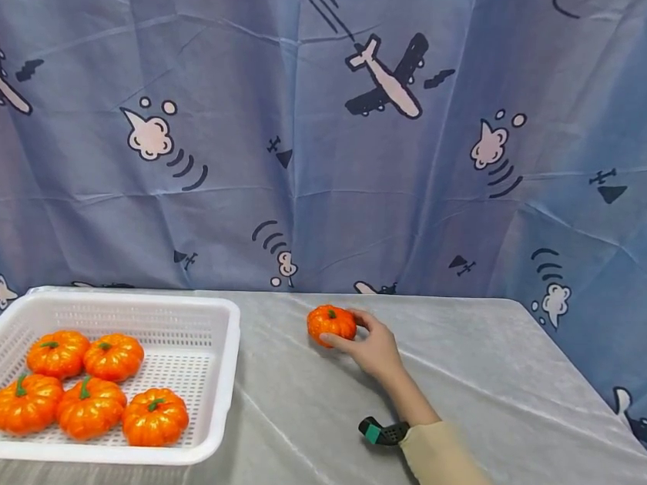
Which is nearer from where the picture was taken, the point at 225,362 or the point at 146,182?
the point at 225,362

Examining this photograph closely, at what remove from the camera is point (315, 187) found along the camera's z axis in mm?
646

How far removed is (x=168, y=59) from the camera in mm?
531

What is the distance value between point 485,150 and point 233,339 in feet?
1.769

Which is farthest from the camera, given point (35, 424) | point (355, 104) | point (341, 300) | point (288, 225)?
point (341, 300)

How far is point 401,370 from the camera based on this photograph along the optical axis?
1.760 ft

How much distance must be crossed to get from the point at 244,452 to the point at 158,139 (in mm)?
535

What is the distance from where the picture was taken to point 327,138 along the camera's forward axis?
0.621 meters

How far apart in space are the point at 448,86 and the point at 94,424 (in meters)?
0.708

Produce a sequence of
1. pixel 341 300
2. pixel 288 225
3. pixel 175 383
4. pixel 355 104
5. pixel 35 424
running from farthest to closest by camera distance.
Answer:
pixel 341 300
pixel 288 225
pixel 355 104
pixel 175 383
pixel 35 424

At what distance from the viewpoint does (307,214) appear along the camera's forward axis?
66.6 cm

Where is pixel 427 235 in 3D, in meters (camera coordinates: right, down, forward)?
(0.190, -0.014, 0.716)

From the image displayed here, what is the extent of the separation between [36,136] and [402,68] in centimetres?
57.7

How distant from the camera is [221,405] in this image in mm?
412

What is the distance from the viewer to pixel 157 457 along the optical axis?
1.162ft

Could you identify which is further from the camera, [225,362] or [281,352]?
[281,352]

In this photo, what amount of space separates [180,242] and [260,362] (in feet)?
0.948

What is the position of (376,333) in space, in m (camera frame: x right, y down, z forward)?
(0.079, 0.155, 0.576)

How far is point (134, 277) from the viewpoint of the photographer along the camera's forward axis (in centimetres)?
69.7

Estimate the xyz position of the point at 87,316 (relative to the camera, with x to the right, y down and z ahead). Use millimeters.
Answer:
(-436, 153, 629)

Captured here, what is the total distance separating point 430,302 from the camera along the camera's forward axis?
0.772 m

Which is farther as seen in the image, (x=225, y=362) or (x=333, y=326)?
(x=333, y=326)

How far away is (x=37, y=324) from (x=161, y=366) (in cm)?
20.8
